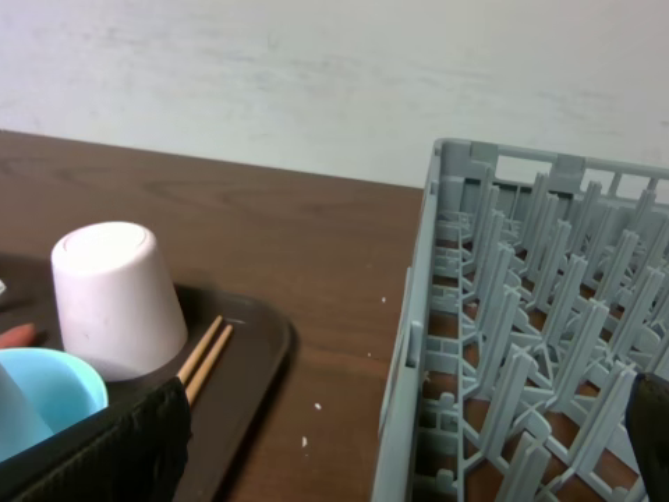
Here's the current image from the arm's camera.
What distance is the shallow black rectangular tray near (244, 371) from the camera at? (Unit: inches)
12in
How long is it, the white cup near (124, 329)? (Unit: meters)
0.10m
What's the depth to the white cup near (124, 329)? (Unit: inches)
11in
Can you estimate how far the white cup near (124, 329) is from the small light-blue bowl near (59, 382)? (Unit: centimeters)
4cm
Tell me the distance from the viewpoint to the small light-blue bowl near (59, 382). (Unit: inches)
10in
